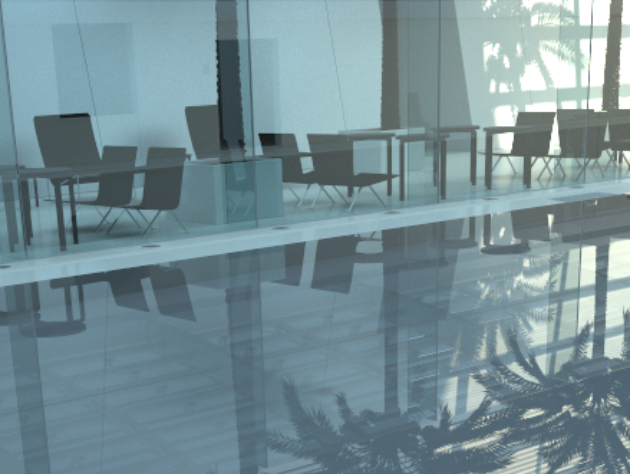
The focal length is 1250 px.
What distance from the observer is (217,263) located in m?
11.9

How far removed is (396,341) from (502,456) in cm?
260

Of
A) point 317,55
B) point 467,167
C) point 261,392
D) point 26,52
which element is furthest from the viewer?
point 467,167

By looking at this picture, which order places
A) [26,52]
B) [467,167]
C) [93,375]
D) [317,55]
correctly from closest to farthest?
1. [93,375]
2. [26,52]
3. [317,55]
4. [467,167]

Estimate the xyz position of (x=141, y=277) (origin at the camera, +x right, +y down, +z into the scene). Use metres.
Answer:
(-1.53, 0.36, 11.19)

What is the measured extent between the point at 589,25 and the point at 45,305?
32.6 feet

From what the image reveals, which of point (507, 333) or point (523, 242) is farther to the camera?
point (523, 242)

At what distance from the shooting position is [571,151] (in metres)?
17.5

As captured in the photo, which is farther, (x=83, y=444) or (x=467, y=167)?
(x=467, y=167)

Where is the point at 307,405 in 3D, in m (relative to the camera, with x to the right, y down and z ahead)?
(-0.03, 0.87, 6.58)

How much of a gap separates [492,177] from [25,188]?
663 centimetres

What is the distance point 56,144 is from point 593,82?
321 inches

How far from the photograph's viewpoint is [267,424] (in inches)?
246

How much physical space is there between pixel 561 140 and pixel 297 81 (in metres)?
4.60

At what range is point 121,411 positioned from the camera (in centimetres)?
658

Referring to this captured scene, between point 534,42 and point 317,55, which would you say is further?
point 534,42

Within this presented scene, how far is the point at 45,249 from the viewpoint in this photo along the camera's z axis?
1237cm

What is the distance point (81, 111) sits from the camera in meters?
12.6

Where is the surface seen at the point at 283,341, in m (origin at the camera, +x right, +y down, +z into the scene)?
(-0.20, 0.67, 8.27)

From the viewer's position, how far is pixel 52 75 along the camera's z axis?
40.5 ft

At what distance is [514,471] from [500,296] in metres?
4.35

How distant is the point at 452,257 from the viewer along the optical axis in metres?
11.7

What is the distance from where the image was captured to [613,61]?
17.9 m
